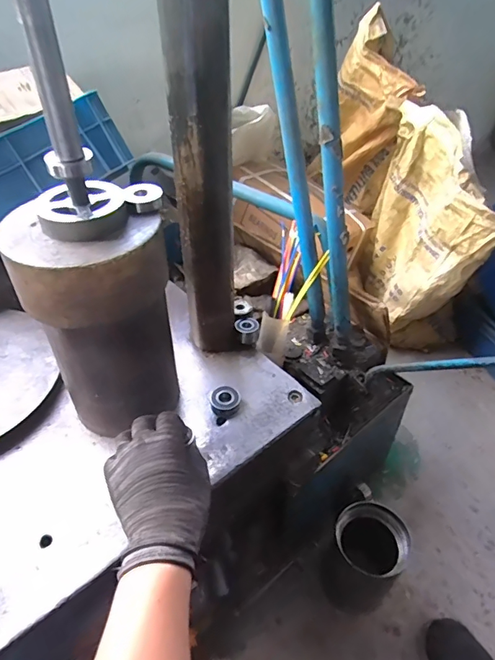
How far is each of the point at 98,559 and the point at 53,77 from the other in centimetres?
43.0

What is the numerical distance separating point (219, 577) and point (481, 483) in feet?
2.027

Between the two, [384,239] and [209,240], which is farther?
[384,239]

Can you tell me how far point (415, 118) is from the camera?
1.002m

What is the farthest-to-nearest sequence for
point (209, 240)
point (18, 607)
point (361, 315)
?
1. point (361, 315)
2. point (209, 240)
3. point (18, 607)

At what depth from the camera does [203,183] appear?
503 mm

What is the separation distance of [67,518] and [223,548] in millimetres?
418

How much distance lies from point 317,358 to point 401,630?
495 mm

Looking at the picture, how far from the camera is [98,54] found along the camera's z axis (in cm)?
100.1

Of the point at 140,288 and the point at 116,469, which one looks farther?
the point at 116,469

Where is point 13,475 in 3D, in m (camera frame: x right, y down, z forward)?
(-0.266, 0.166, 0.526)

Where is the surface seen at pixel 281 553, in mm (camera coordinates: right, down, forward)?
(63, 412, 850)

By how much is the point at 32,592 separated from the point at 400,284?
97.0 cm

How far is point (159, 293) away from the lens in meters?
0.472

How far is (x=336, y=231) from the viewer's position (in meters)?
0.640

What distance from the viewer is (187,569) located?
0.396 metres

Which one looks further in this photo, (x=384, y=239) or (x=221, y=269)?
(x=384, y=239)

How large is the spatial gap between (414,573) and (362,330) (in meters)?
0.470

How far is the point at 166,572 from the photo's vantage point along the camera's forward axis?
1.248 feet

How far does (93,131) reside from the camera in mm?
712

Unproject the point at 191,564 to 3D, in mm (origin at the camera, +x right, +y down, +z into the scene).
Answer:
(-48, 205, 403)

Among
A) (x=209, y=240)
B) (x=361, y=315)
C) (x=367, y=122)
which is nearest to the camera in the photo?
(x=209, y=240)

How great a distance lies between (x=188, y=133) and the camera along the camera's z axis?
463 millimetres
